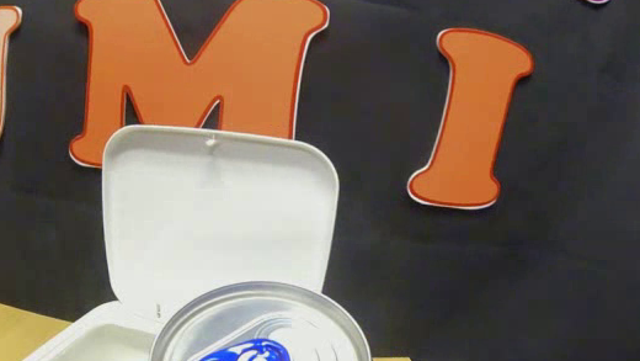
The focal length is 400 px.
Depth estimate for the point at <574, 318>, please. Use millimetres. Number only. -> 577
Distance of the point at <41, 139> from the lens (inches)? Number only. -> 19.5
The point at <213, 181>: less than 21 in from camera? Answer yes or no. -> Yes.
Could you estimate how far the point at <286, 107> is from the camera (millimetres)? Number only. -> 504
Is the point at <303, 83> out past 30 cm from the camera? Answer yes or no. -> Yes.
